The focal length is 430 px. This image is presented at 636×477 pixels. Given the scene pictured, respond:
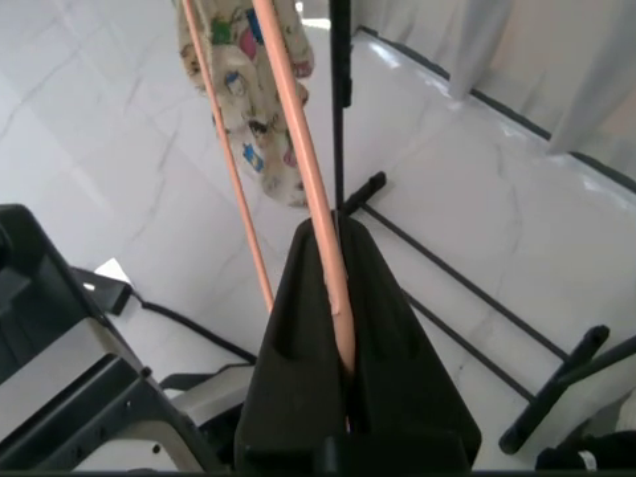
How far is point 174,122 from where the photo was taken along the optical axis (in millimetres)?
1582

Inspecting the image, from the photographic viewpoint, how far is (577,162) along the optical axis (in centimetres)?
138.7

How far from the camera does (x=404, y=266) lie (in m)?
1.25

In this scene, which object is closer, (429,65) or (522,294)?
(522,294)

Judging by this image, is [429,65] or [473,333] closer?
[473,333]

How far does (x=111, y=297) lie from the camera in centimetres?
117.5

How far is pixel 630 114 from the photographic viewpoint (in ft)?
4.02

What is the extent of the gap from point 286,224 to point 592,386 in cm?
90.2

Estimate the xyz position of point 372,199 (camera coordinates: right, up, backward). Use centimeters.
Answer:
(17.2, 12.3, -137.5)

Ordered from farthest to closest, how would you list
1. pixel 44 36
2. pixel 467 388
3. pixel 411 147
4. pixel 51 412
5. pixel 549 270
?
pixel 44 36
pixel 411 147
pixel 549 270
pixel 467 388
pixel 51 412

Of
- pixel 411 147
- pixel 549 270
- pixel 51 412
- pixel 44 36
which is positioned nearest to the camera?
pixel 51 412

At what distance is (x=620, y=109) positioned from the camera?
1.24 metres

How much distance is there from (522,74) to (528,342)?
83.9 cm

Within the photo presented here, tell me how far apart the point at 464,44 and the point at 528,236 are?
0.66m

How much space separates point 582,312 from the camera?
1163 mm

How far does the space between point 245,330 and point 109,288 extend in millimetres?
413

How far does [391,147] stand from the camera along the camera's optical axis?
1.48m

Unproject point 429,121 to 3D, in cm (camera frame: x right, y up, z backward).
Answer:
(38.9, 40.9, -152.3)

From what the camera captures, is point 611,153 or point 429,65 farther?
point 429,65

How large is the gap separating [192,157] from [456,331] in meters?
1.03

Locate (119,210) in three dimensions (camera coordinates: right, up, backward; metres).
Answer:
(-0.655, 0.094, -1.380)

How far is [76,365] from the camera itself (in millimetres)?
389

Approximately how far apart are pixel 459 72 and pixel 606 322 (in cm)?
89.6
